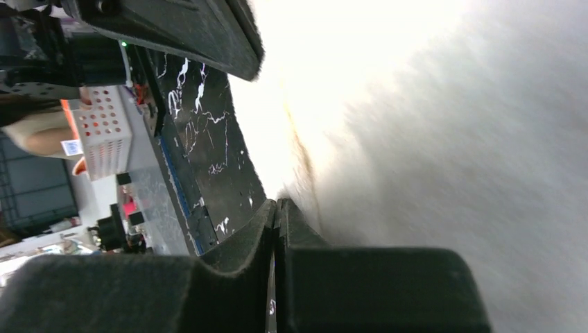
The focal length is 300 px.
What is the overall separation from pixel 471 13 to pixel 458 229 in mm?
59

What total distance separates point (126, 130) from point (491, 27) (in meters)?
0.596

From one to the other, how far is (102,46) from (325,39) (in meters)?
0.342

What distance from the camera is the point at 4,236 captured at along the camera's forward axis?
6.185 ft

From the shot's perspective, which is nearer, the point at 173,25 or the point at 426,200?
the point at 426,200

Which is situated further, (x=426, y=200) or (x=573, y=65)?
(x=426, y=200)

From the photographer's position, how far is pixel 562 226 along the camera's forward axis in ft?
0.227

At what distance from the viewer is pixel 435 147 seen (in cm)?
8.8

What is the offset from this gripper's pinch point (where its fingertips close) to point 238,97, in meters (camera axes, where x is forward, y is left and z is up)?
(0.011, 0.021, 0.056)

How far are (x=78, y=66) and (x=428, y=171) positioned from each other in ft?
1.269

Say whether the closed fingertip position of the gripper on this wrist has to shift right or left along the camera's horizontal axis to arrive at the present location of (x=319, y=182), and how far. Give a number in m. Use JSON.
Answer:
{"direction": "right", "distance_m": 0.019}

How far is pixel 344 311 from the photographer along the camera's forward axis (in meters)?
0.030

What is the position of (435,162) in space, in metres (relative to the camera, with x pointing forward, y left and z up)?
(0.089, -0.042, 0.002)

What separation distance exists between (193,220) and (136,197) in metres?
0.482

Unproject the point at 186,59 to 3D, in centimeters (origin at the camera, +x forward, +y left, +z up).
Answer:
(24.6, 8.9, 9.1)

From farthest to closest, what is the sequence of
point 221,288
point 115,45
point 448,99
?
point 115,45 → point 448,99 → point 221,288

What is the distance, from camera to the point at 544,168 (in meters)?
0.069

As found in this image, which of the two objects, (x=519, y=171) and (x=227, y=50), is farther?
(x=227, y=50)

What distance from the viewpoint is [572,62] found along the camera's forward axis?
61 millimetres

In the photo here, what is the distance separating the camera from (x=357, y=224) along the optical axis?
0.122 m

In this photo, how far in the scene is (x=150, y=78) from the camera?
1.138 feet

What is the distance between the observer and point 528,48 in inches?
2.59

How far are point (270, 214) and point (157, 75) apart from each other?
0.280 m

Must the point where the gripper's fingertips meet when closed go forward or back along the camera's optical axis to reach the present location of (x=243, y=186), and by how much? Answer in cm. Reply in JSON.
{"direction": "forward", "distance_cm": 6.8}

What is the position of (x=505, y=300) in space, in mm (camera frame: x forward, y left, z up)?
(83, -59, -37)

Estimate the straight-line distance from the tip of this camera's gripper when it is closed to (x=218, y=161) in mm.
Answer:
110

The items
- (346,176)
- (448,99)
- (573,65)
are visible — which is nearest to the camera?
(573,65)
